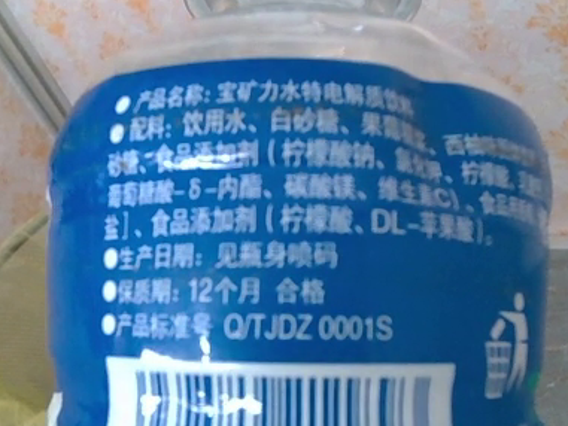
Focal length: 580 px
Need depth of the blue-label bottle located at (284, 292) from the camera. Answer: 5.1 centimetres.
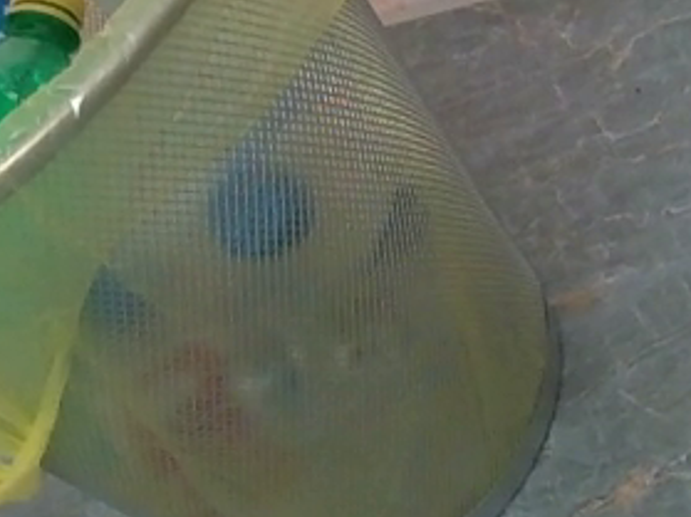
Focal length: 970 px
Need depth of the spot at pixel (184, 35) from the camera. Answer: 25.0 centimetres.
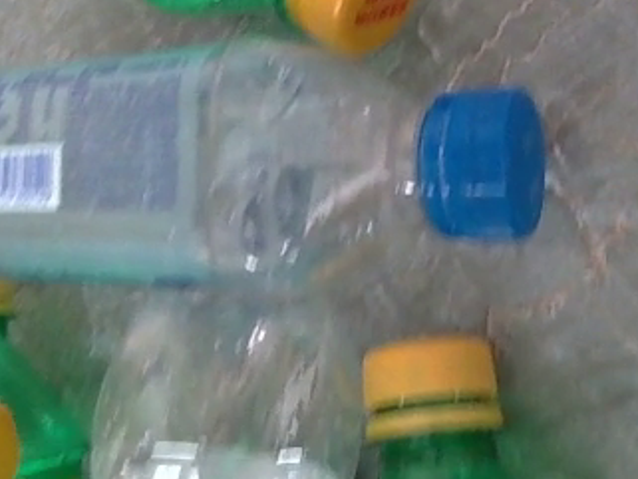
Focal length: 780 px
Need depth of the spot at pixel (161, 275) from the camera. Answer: 17.7 centimetres.
